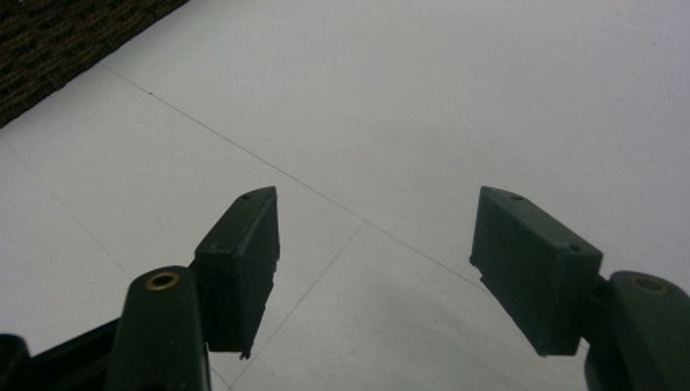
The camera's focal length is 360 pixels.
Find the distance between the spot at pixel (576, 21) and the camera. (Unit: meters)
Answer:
0.229 meters
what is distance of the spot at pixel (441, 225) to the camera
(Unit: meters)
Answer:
0.167 meters
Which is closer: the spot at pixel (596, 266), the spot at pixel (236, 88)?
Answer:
The spot at pixel (596, 266)
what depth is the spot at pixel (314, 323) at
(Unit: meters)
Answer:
0.152 meters
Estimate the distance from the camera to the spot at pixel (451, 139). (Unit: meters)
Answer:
0.193 meters
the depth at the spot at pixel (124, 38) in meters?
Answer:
0.309 meters
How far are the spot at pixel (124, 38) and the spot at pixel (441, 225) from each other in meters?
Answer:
0.317 meters
